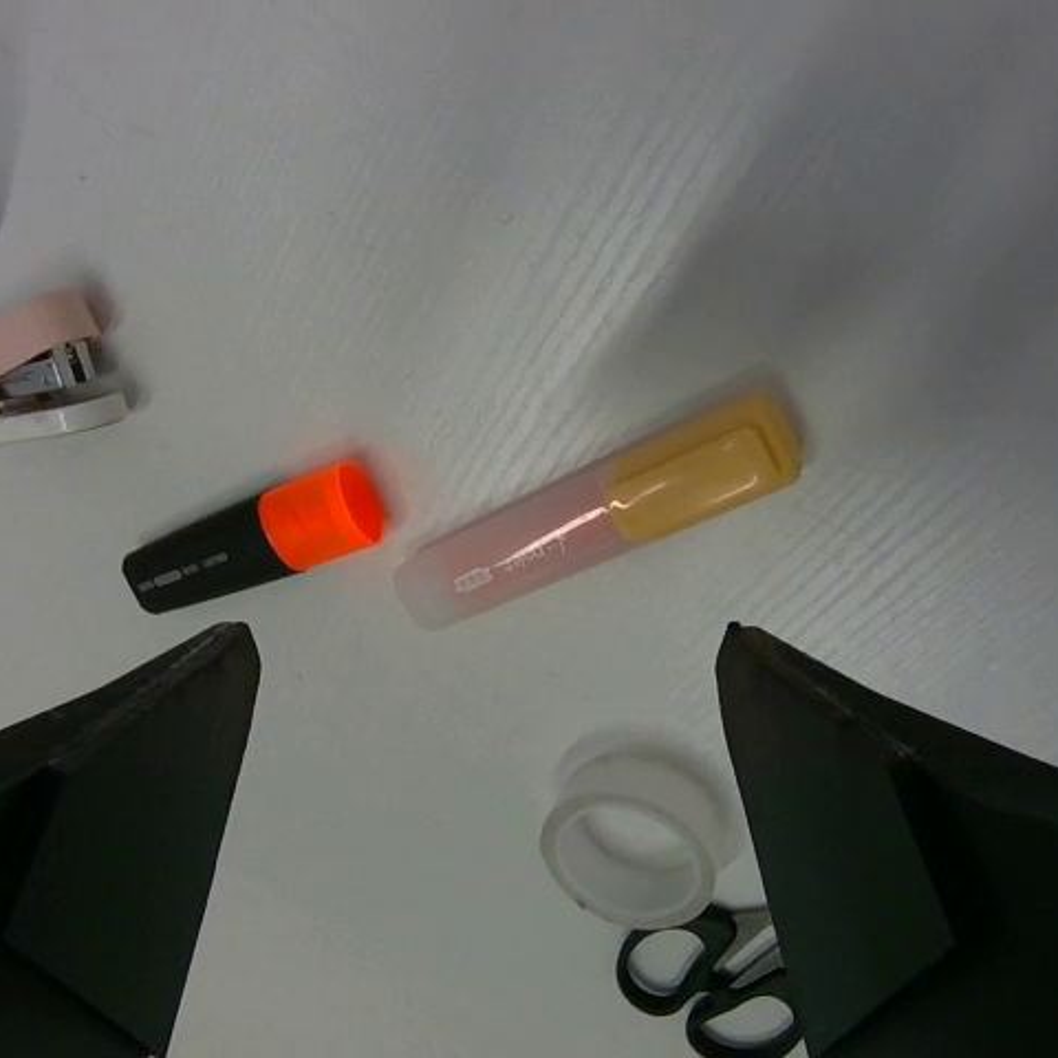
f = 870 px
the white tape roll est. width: 4.7 cm.
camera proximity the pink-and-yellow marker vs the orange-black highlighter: The pink-and-yellow marker.
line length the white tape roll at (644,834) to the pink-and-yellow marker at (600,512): 10.9 cm.
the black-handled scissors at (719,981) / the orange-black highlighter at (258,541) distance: 19.9 cm.
